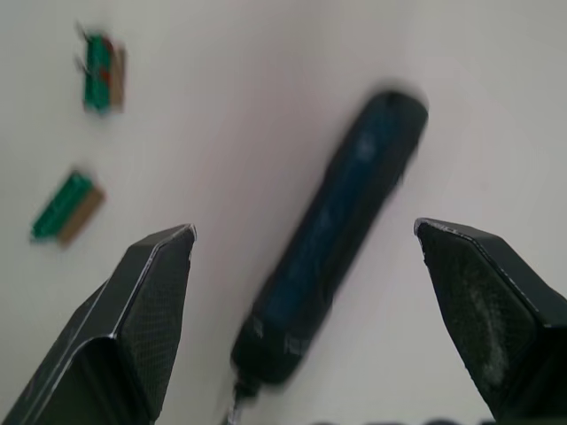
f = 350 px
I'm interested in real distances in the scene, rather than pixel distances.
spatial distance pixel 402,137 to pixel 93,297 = 16.1 cm.
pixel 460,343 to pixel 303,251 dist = 10.9 cm.
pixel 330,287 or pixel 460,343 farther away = Pixel 330,287.
